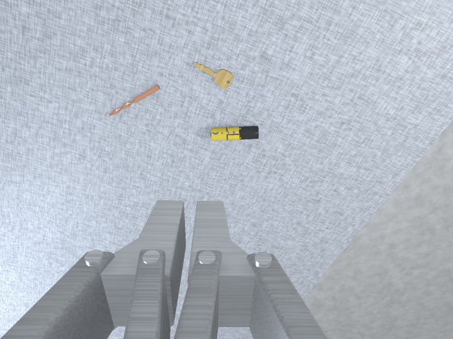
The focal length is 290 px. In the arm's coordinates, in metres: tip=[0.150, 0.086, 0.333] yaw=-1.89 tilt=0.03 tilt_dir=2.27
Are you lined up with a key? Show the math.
Key: at (218, 76)
Going straight down, the gripper lands at: (217, 62)
Gap right in the image: about 0.002 m
Gap up in the image: about -0.017 m
Image right, in the arm's axes = (cos(yaw), sin(yaw)) = (cos(-1.89), sin(-1.89)) = (-0.314, -0.949)
Image up, in the arm's axes = (-sin(yaw), cos(yaw)) = (0.949, -0.314)
Move = gap right * image right + gap up * image up = 0.002 * (-0.314, -0.949) + (-0.017) * (0.949, -0.314) = (-0.017, 0.003) m
Goal = tip + move = (0.150, 0.086) + (-0.017, 0.003) = (0.133, 0.089) m
Length of the move = sqrt((-0.017)^2 + 0.003^2) = 0.017 m
Lined up (within 0.02 m)? 0.017 < 0.02, so yes
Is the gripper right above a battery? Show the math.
Battery: at (234, 133)
Going straight down, the gripper lands at: (217, 62)
Gap right in the image: about 0.025 m
Gap up in the image: about -0.090 m
Image right, in the arm's axes = (cos(yaw), sin(yaw)) = (cos(-1.89), sin(-1.89)) = (-0.314, -0.949)
Image up, in the arm's axes = (-sin(yaw), cos(yaw)) = (0.949, -0.314)
Move = gap right * image right + gap up * image up = 0.025 * (-0.314, -0.949) + (-0.090) * (0.949, -0.314) = (-0.093, 0.005) m
Goal = tip + move = (0.150, 0.086) + (-0.093, 0.005) = (0.057, 0.091) m
Length of the move = sqrt((-0.093)^2 + 0.005^2) = 0.093 m
Lined up (within 0.02 m)? 0.093 >= 0.02, so no
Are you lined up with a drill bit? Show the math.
Drill bit: at (136, 99)
Going straight down, the gripper lands at: (217, 62)
Gap right in the image: about -0.106 m
Gap up in the image: about -0.050 m
Image right, in the arm's axes = (cos(yaw), sin(yaw)) = (cos(-1.89), sin(-1.89)) = (-0.314, -0.949)
Image up, in the arm's axes = (-sin(yaw), cos(yaw)) = (0.949, -0.314)
Move = gap right * image right + gap up * image up = -0.106 * (-0.314, -0.949) + (-0.050) * (0.949, -0.314) = (-0.014, 0.116) m
Goal = tip + move = (0.150, 0.086) + (-0.014, 0.116) = (0.136, 0.202) m
Length of the move = sqrt((-0.014)^2 + 0.116^2) = 0.117 m
Lined up (within 0.02 m)? 0.117 >= 0.02, so no
